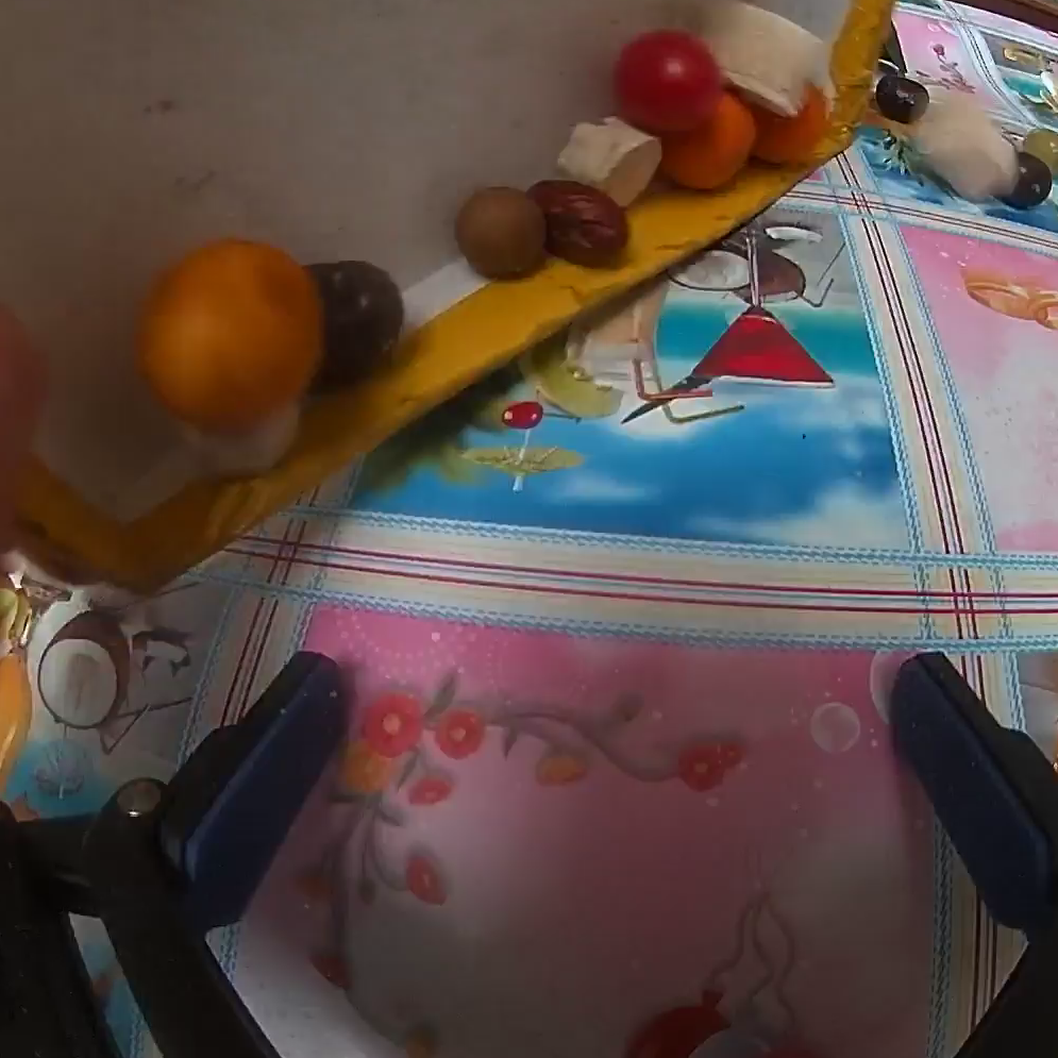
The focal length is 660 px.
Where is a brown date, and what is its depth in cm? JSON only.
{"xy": [581, 222], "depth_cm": 14.7}
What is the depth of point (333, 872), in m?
0.09
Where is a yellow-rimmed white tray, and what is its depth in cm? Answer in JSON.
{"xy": [522, 313], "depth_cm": 14.4}
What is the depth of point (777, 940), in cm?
8.5
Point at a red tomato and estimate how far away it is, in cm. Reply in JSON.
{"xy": [664, 79], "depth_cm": 13.8}
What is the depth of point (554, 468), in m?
0.14
